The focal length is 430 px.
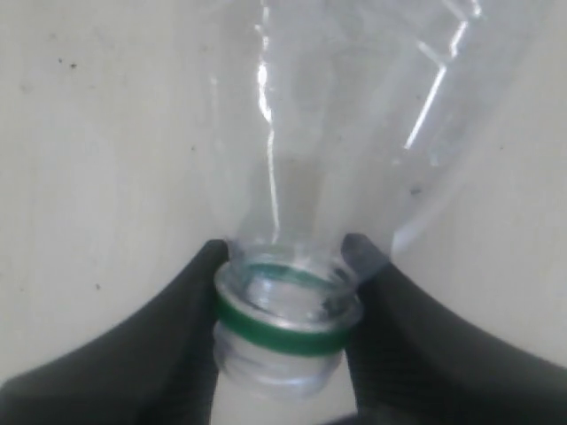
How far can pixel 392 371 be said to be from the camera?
8.2 cm

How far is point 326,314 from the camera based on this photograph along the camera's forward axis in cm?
10.1

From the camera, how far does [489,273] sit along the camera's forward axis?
5.16 inches

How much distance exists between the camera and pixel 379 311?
0.089 m

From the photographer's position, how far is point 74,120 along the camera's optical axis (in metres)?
0.140

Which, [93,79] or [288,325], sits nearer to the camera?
[288,325]

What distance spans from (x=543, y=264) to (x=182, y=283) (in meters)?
0.103

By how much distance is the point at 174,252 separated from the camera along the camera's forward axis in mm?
143

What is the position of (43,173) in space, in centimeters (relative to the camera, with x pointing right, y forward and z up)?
(-7.8, 14.4, 0.6)

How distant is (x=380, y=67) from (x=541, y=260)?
7.3cm

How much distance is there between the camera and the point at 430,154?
0.127 metres

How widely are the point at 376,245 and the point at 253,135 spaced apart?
0.167 ft

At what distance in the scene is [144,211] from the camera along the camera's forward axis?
0.142m

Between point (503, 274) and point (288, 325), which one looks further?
point (503, 274)

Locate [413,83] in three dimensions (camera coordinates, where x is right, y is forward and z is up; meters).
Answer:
(0.037, 0.125, 0.031)

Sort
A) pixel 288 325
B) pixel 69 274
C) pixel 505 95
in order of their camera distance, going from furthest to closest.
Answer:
pixel 69 274, pixel 505 95, pixel 288 325

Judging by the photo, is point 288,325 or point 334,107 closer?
point 288,325

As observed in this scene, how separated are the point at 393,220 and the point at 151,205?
7.6cm

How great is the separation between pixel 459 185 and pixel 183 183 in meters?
0.084

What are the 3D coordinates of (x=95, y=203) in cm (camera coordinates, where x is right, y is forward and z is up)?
(-6.1, 14.3, -0.3)

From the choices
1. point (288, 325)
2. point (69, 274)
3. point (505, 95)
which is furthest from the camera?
point (69, 274)

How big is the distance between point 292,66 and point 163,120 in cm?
4.3

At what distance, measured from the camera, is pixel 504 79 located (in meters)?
0.122
